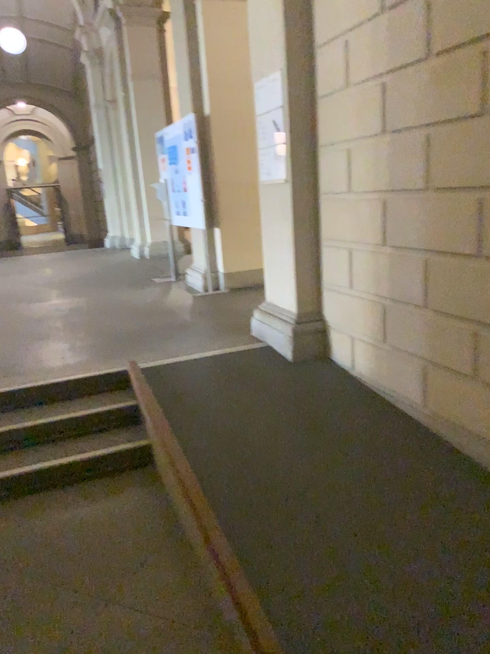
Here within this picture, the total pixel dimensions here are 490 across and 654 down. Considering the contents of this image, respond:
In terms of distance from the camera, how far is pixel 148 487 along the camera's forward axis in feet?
9.59

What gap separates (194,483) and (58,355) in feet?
7.26

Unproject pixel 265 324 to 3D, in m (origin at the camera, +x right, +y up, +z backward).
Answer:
(0.17, -0.04, -4.15)

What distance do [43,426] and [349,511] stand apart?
202cm

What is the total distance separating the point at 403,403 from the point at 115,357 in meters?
2.09

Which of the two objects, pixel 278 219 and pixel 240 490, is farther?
pixel 278 219

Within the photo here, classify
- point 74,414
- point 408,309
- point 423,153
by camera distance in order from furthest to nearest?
1. point 74,414
2. point 408,309
3. point 423,153

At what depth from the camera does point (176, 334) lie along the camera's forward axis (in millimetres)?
4465

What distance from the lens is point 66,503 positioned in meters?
2.83

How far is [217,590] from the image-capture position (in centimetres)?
212

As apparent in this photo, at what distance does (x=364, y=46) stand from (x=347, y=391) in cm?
191

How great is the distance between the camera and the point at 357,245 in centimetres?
324

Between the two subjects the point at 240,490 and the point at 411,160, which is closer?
the point at 240,490

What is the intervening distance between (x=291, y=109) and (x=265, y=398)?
1.83m

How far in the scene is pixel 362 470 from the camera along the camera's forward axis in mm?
2449

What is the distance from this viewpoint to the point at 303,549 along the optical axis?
200cm

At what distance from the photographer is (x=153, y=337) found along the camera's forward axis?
4.44 meters

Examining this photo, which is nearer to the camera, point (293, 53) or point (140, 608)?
point (140, 608)

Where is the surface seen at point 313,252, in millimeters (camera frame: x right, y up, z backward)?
(470, 448, -3631)

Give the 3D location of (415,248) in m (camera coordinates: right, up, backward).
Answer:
(0.86, 0.36, -2.71)

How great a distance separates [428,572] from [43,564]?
1.60m

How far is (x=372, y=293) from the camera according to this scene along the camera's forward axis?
3.16 m

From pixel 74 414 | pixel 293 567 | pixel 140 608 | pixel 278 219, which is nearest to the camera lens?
pixel 293 567
